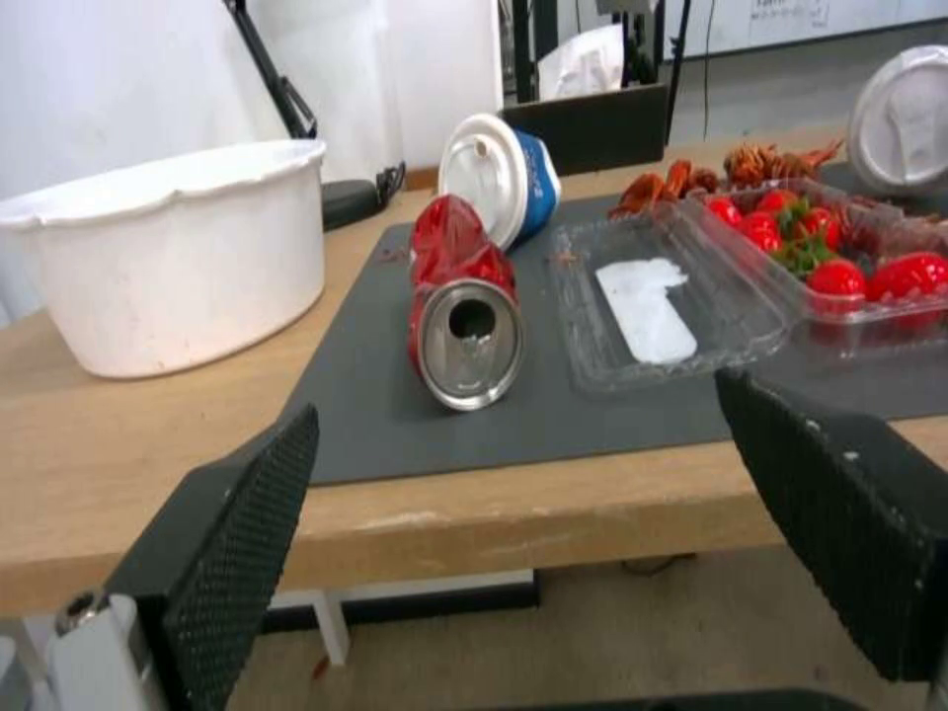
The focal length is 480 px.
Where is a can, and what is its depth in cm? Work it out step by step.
Pixel: (495, 166)
Edge pixels: (452, 133), (548, 219)
Span in the image = √((548 − 452)² + (219 − 133)²) = 129 px
Real span ≈ 11.3 cm
Distance = focal length × real span / span in the image = 480 × 11.3 / 129 = 42.0 cm
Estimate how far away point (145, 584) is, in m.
0.068
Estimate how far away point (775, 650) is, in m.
0.953
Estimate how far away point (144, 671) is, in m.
0.064
